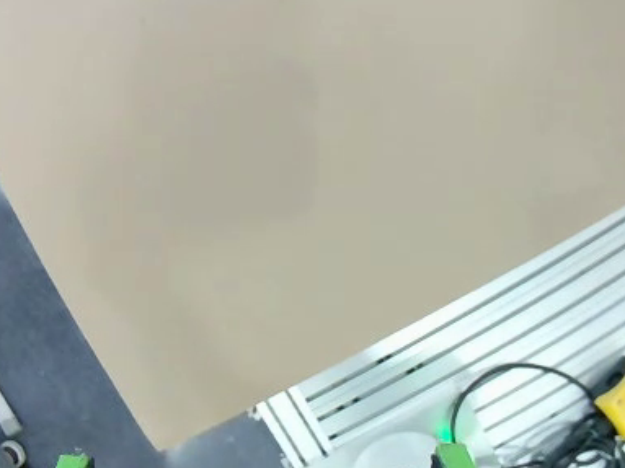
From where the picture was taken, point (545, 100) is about 55cm away.
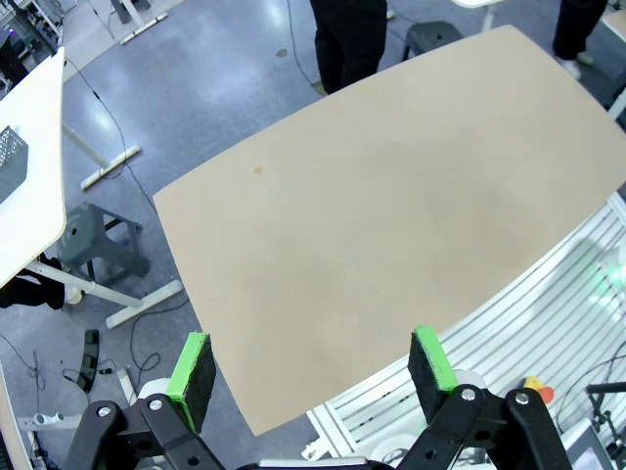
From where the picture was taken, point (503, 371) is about 68cm away.
